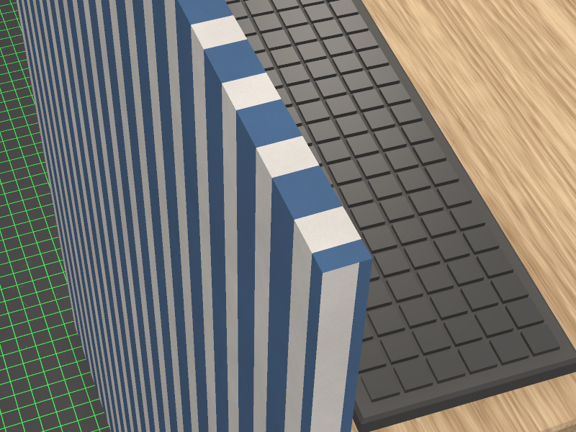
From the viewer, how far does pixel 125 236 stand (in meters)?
0.905

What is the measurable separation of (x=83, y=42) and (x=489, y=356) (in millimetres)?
386

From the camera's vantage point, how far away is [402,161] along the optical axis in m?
0.737

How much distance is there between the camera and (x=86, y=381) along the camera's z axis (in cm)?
158.4

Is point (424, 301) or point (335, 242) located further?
point (424, 301)

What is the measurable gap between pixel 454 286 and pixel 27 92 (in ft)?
4.634

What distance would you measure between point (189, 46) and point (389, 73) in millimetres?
281

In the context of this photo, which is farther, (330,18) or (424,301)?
(330,18)

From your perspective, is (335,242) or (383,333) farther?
(383,333)

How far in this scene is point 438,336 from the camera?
0.647 metres

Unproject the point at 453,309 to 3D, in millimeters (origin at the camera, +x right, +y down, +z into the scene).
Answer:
(92, 52, 660)

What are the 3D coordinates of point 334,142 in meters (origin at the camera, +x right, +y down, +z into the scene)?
(0.029, -0.047, 0.746)

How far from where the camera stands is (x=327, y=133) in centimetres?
75.2

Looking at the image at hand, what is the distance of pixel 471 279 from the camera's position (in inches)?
26.56

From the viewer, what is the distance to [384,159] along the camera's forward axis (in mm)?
742

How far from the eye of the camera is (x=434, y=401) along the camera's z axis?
62.4 centimetres

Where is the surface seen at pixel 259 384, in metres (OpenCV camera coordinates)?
(-0.014, 0.083, 0.583)

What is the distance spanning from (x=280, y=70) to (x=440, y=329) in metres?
0.231

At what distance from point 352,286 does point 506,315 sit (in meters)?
0.243

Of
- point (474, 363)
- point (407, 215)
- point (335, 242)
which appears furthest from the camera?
point (407, 215)

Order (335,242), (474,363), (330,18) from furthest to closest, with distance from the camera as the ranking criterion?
1. (330,18)
2. (474,363)
3. (335,242)

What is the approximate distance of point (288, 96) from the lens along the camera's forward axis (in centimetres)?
77.4

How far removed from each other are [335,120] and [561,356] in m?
0.218
